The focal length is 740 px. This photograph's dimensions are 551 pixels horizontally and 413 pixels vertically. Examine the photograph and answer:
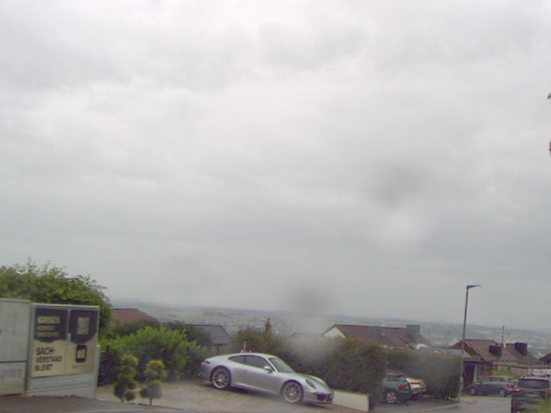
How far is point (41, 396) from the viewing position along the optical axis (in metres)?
12.0

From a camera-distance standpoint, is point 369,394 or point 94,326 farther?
point 369,394

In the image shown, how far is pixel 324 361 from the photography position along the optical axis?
25.7 metres

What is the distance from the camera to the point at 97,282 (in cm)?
1541

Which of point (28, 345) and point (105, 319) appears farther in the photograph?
point (105, 319)

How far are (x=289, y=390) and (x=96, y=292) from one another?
9.01 m

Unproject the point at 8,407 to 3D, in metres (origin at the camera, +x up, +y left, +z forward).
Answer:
(-2.71, 3.74, 10.21)

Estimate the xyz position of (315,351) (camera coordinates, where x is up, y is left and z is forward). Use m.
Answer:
(-4.97, -1.40, 25.92)

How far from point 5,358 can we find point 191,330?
1904cm

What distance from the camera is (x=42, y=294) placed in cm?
1388

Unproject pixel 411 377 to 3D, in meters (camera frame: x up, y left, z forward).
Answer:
(-8.53, -7.07, 37.70)

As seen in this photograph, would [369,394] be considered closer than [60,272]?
No

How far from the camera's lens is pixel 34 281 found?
14002 mm

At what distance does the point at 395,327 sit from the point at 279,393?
4405 centimetres

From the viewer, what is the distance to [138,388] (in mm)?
14553

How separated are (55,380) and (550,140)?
12555 millimetres

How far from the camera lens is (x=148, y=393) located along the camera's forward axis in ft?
47.9

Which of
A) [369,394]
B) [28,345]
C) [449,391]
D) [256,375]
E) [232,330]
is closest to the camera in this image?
[28,345]

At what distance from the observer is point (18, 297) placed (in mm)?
12241

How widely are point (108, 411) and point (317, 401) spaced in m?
12.4

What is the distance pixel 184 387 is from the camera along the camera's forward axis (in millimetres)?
20416

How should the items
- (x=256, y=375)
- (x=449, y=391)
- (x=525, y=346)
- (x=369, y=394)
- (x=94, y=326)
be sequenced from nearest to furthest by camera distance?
(x=94, y=326), (x=525, y=346), (x=256, y=375), (x=369, y=394), (x=449, y=391)

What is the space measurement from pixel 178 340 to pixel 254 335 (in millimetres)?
3417
